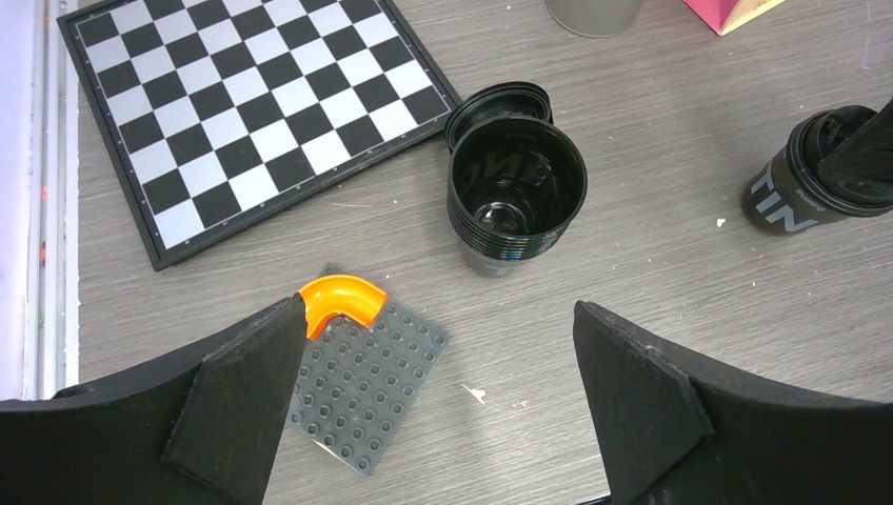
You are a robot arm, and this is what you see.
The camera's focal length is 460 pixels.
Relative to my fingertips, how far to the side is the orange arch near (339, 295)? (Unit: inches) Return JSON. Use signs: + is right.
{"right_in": -3.3}
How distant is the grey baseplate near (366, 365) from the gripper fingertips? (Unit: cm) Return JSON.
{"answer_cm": 24.4}
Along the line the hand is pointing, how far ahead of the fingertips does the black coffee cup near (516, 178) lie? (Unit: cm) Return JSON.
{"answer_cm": 19.3}
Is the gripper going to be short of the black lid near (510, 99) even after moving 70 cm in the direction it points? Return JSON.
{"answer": false}
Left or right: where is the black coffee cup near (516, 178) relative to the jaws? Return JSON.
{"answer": "right"}
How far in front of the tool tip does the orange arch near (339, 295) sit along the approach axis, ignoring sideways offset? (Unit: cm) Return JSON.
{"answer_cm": 13.2}
